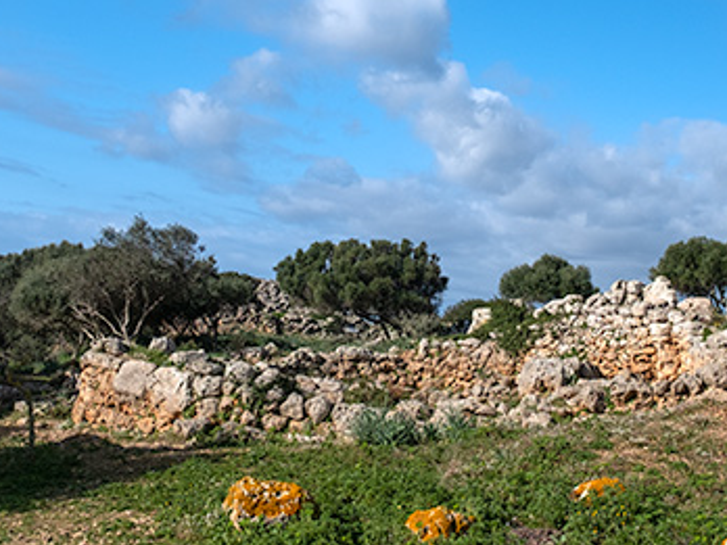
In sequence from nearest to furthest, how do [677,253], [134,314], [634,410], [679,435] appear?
[679,435] → [634,410] → [134,314] → [677,253]

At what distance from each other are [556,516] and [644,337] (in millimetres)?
12590

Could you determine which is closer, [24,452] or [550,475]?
[550,475]

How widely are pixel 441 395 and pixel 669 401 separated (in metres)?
7.15

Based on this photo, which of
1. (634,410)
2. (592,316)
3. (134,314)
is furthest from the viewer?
(134,314)

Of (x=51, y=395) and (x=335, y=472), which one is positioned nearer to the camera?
(x=335, y=472)

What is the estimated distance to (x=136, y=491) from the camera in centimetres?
1502

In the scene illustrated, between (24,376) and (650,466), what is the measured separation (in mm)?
26659

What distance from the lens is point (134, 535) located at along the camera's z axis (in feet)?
40.8

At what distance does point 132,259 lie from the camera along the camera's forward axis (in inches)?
1377

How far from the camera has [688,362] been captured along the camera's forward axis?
815 inches

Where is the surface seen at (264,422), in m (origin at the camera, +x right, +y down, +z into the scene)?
(-2.26, 3.48, 19.94)

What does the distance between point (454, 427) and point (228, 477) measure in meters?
5.09

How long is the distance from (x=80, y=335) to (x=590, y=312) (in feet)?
76.2

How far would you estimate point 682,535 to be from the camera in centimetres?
1023

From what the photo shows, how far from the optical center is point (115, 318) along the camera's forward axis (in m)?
36.4

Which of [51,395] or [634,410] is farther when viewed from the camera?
[51,395]

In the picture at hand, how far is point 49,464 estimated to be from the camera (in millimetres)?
17370

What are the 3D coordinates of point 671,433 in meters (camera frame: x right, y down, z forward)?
(5.67, 2.94, 15.10)

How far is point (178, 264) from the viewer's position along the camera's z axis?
3639 centimetres

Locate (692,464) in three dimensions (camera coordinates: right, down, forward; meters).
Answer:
(5.30, 3.07, 13.23)

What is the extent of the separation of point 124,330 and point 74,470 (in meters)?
18.1

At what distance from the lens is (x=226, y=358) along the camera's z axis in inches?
953
